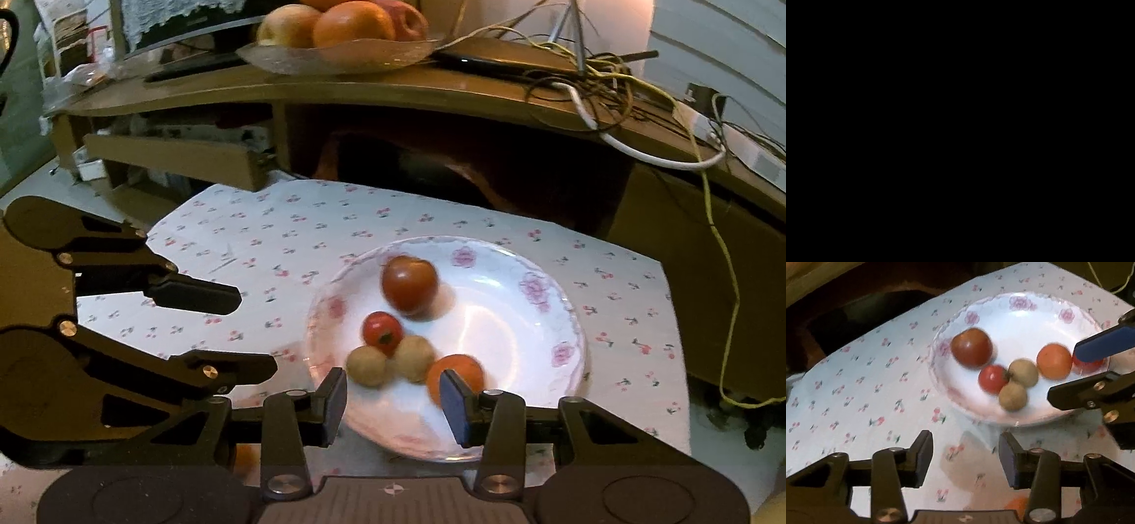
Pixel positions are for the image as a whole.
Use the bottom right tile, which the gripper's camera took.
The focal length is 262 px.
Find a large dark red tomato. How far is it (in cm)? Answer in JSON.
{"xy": [971, 347], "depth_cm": 25.0}
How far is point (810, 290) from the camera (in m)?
0.280
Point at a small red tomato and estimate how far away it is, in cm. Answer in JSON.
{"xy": [993, 379], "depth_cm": 23.1}
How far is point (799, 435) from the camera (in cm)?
26.3
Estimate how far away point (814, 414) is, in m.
0.282
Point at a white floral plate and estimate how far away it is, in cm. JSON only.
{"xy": [1033, 308], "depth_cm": 30.0}
